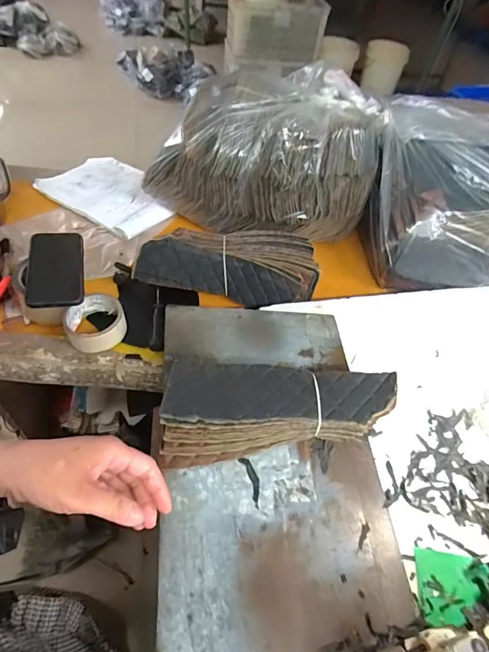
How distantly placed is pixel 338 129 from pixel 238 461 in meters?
0.518

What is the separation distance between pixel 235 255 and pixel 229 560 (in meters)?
0.432

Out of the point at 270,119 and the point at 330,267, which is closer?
the point at 270,119

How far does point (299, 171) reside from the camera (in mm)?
637

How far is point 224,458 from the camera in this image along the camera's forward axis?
0.457m

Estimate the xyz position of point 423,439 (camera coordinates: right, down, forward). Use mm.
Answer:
(227, 143, 503)

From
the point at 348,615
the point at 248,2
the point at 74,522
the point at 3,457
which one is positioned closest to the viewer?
the point at 3,457

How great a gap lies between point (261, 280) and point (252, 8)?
2432 millimetres

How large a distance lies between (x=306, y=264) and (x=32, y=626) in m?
0.558

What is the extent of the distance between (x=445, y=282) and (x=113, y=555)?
1.021 meters

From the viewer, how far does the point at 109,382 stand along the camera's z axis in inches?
23.56

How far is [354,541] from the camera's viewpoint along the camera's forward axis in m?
0.423

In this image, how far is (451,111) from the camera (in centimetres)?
65.5

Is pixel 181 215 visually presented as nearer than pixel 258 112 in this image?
No

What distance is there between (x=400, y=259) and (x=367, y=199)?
0.445ft

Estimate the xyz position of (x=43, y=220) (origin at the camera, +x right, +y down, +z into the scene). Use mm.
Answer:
(-386, -203, 762)

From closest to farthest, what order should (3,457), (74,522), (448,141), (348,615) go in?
1. (3,457)
2. (348,615)
3. (448,141)
4. (74,522)

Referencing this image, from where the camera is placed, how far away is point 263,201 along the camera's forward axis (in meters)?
0.693

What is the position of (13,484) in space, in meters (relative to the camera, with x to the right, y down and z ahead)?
(-0.170, 0.117, 0.293)

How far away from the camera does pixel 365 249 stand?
742 millimetres

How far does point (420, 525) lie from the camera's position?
0.439 m

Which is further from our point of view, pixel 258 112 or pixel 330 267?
pixel 330 267

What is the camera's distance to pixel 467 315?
0.638 meters
